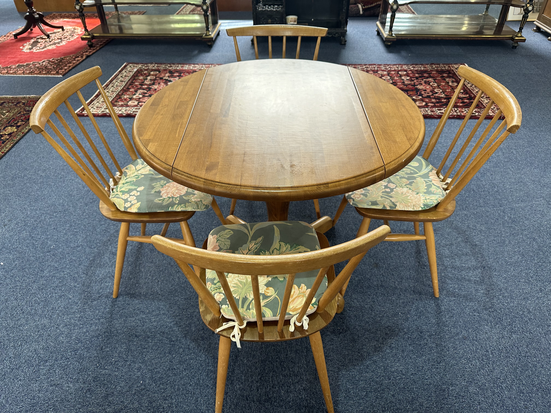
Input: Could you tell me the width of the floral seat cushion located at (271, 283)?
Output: 0.38 metres
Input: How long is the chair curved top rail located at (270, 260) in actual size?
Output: 0.49 metres
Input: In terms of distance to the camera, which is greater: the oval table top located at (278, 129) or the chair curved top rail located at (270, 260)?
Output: the oval table top
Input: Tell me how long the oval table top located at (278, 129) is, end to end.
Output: 0.94 metres
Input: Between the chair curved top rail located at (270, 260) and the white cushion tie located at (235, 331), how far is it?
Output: 0.36 metres
